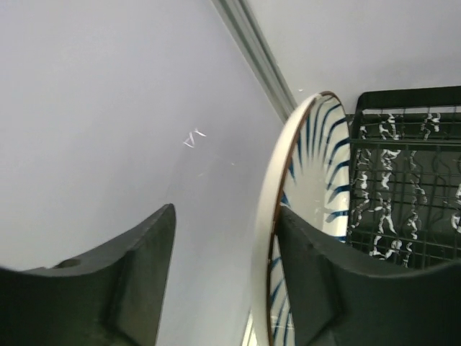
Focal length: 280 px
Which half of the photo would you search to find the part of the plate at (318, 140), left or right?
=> Right
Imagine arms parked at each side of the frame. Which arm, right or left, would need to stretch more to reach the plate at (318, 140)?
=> Left
